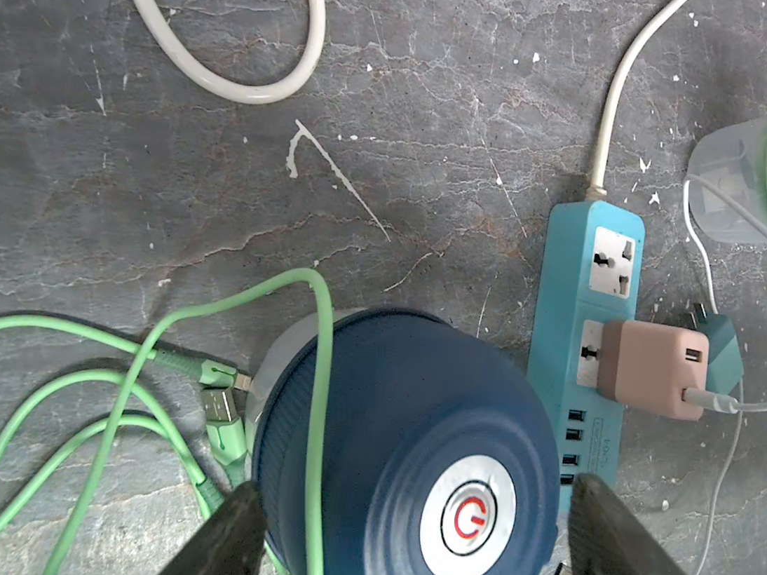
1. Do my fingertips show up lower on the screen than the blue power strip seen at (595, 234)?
Yes.
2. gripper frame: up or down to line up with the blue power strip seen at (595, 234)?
Go down.
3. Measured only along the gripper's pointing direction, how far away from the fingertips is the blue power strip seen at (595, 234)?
173 mm more.
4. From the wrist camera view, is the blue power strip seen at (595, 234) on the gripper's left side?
no
